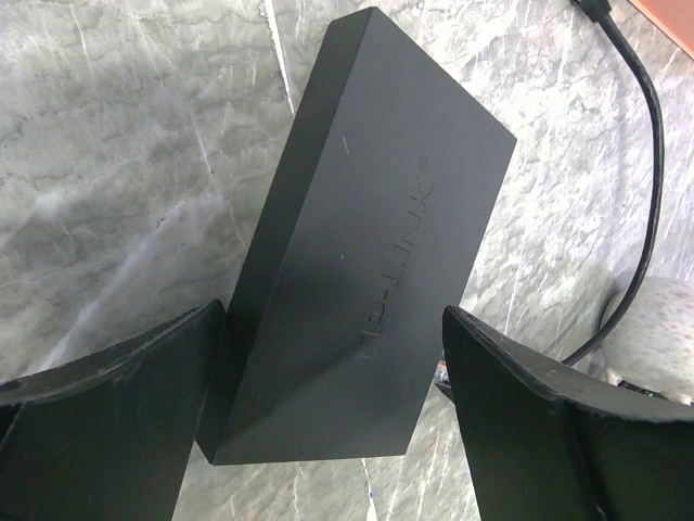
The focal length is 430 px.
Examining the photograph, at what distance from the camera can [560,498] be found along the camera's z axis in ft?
0.23

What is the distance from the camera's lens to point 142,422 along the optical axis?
0.10 meters

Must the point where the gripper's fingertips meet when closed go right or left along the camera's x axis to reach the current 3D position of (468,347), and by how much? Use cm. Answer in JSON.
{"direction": "right", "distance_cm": 3.9}

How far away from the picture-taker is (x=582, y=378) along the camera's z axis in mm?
85

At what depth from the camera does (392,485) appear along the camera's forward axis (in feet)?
0.80

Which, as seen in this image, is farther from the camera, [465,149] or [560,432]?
[465,149]

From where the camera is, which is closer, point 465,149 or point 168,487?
point 168,487

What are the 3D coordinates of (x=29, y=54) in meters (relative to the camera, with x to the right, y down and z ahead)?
(-0.081, -0.053, 0.107)

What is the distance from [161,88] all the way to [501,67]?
0.17 metres

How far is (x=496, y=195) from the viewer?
0.20 m

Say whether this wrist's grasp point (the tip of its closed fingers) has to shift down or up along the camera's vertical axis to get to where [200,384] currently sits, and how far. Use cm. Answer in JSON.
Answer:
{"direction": "down", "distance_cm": 2.0}

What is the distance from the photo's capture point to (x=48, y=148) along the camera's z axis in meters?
0.11

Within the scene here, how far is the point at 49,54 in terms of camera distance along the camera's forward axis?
0.359ft

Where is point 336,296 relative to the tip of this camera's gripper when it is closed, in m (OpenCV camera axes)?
(0.003, -0.006, 0.003)

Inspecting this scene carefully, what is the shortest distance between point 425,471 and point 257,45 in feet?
0.81

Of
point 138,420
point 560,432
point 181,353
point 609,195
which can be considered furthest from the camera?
point 609,195

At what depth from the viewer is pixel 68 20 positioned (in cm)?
11.0

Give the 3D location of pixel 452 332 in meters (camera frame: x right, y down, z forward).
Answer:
(0.034, 0.022, 0.133)

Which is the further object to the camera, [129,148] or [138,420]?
[129,148]

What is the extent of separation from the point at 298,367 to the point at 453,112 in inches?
4.50

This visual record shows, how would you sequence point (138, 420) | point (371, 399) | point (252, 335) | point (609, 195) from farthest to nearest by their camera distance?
point (609, 195), point (371, 399), point (252, 335), point (138, 420)

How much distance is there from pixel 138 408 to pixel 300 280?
0.06 metres

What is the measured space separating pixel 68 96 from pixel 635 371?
41.2 cm

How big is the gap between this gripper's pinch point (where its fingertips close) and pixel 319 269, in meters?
0.02

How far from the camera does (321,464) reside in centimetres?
20.4

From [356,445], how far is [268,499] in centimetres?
5.1

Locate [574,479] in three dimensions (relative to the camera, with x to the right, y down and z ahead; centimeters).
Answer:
(3.5, 3.3, 6.4)
